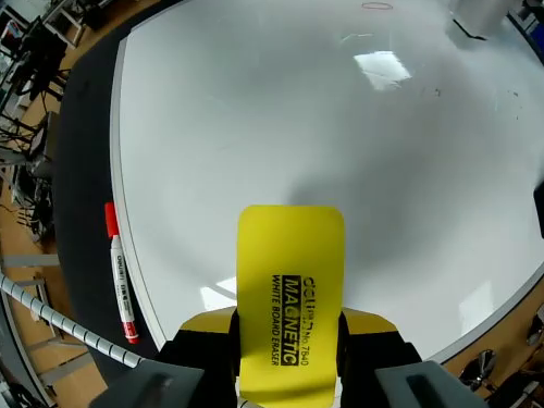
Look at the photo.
### Is the spot at pixel 222,124 less than 100 mm from the camera?
Options: Yes | No
No

### More than 400 mm between the camera and the spot at pixel 207,74?
Options: Yes | No
No

### Give me the direct distance from the spot at pixel 324,64 to the spot at pixel 207,74.
Options: 263 mm | 124 mm
124 mm

### Of the spot at pixel 334,305 and the spot at pixel 324,64, which is a longer way from the camera?
Options: the spot at pixel 324,64 | the spot at pixel 334,305
the spot at pixel 324,64

### Estimate, in the real 3D scene, the distance from the spot at pixel 233,195 to the spot at pixel 334,305.
Options: 28 mm | 60 mm | 280 mm | 130 mm
130 mm

